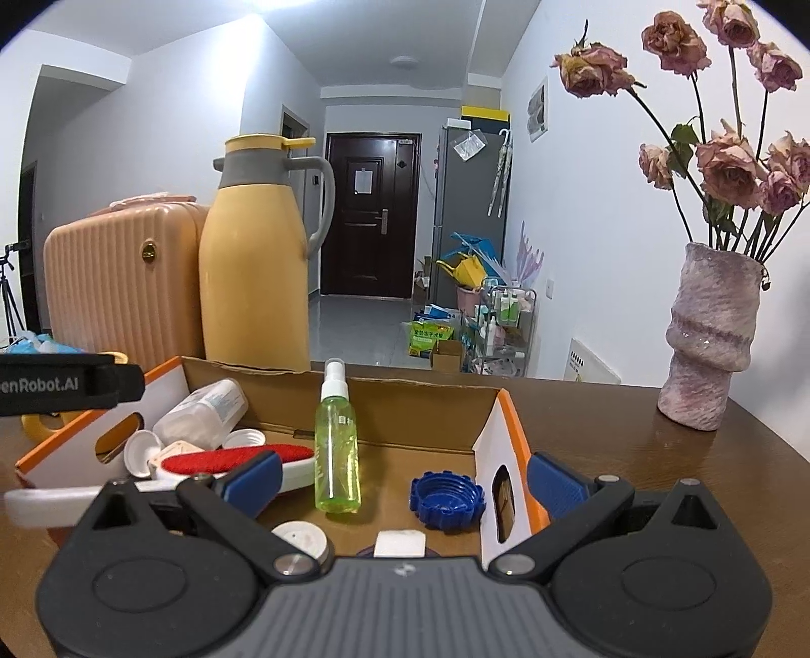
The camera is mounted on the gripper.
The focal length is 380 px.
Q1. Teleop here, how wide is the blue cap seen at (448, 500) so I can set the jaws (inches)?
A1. 2.1 in

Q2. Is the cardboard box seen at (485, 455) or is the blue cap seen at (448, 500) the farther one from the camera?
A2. The cardboard box

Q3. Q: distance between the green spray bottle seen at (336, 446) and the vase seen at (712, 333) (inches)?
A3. 17.6 in

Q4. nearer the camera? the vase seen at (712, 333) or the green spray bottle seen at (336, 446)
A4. The green spray bottle

